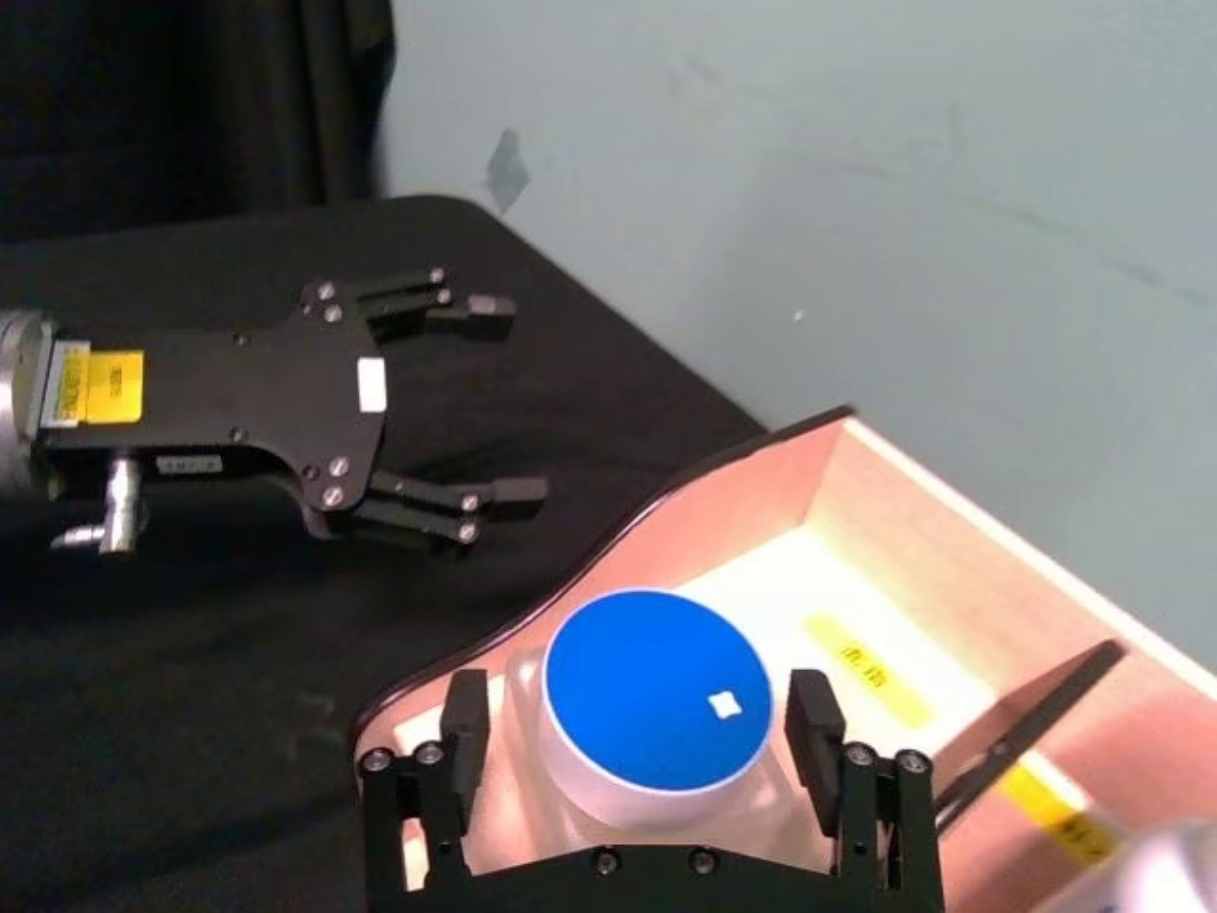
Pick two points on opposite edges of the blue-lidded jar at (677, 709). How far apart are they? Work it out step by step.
Real size ~ 4.7 cm
Opposite edges: (539, 709), (772, 709)
Size in pixels = 772 - 539 = 233 px
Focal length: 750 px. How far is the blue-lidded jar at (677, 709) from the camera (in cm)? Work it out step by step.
Distance = focal length * real size / size in pixels = 750 * 4.7 / 233 = 15.1 cm
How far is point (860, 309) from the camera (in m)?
0.418
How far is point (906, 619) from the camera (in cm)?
26.7
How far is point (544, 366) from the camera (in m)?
0.520
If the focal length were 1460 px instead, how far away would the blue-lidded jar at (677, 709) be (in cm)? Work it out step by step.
Distance = focal length * real size / size in pixels = 1460 * 4.7 / 233 = 29.5 cm
